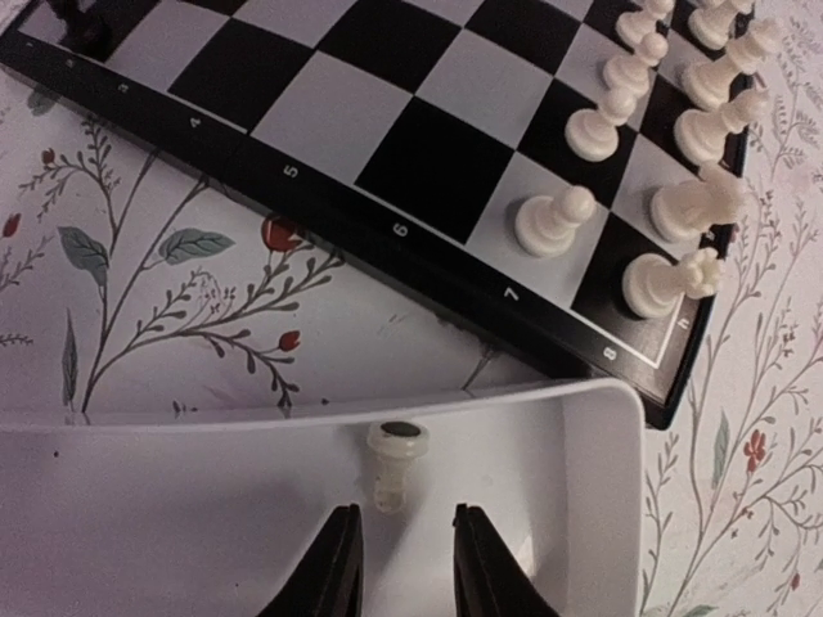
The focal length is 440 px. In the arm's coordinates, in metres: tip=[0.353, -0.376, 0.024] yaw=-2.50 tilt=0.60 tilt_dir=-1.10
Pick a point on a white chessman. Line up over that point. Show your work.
White chessman: pixel (656, 283)
Spot straight below the gripper: (403, 504)
Error right in the image ≈ 0.063 m
Error up in the image ≈ 0.056 m
Image right, in the arm's axes = (cos(yaw), sin(yaw)) = (cos(-2.50), sin(-2.50)) = (-0.801, -0.598)
Image up, in the arm's axes = (-sin(yaw), cos(yaw)) = (0.598, -0.801)
Move = error right × image right + error up × image up = 0.063 × (-0.801, -0.598) + 0.056 × (0.598, -0.801) = (-0.017, -0.083) m
New position = tip + move = (0.353, -0.376) + (-0.017, -0.083) = (0.336, -0.459) m
Distance to move = √((-0.017)² + (-0.083)²) = 0.085 m
Lined up already (within 0.02 m)? 0.085 ≥ 0.02, so no
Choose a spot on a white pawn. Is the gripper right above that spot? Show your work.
White pawn: pixel (547, 221)
Spot straight below the gripper: (403, 504)
Error right in the image ≈ 0.033 m
Error up in the image ≈ 0.071 m
Image right, in the arm's axes = (cos(yaw), sin(yaw)) = (cos(-2.50), sin(-2.50)) = (-0.801, -0.598)
Image up, in the arm's axes = (-sin(yaw), cos(yaw)) = (0.598, -0.801)
Move = error right × image right + error up × image up = 0.033 × (-0.801, -0.598) + 0.071 × (0.598, -0.801) = (0.016, -0.077) m
New position = tip + move = (0.353, -0.376) + (0.016, -0.077) = (0.369, -0.453) m
Distance to move = √(0.016² + (-0.077)²) = 0.079 m
Lined up (within 0.02 m)? 0.079 ≥ 0.02, so no
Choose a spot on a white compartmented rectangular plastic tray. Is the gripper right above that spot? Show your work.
White compartmented rectangular plastic tray: pixel (175, 521)
Spot straight below the gripper: (403, 504)
Error right in the image ≈ -0.065 m
Error up in the image ≈ -0.009 m
Image right, in the arm's axes = (cos(yaw), sin(yaw)) = (cos(-2.50), sin(-2.50)) = (-0.801, -0.598)
Image up, in the arm's axes = (-sin(yaw), cos(yaw)) = (0.598, -0.801)
Move = error right × image right + error up × image up = -0.065 × (-0.801, -0.598) + (-0.009) × (0.598, -0.801) = (0.047, 0.046) m
New position = tip + move = (0.353, -0.376) + (0.047, 0.046) = (0.400, -0.330) m
Distance to move = √(0.047² + 0.046²) = 0.066 m
Lined up (within 0.02 m)? 0.066 ≥ 0.02, so no
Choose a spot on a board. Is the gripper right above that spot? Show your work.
Board: pixel (395, 125)
Spot straight below the gripper: (403, 504)
Error right in the image ≈ -0.004 m
Error up in the image ≈ 0.099 m
Image right, in the arm's axes = (cos(yaw), sin(yaw)) = (cos(-2.50), sin(-2.50)) = (-0.801, -0.598)
Image up, in the arm's axes = (-sin(yaw), cos(yaw)) = (0.598, -0.801)
Move = error right × image right + error up × image up = -0.004 × (-0.801, -0.598) + 0.099 × (0.598, -0.801) = (0.062, -0.077) m
New position = tip + move = (0.353, -0.376) + (0.062, -0.077) = (0.415, -0.453) m
Distance to move = √(0.062² + (-0.077)²) = 0.099 m
Lined up (within 0.02 m)? 0.099 ≥ 0.02, so no
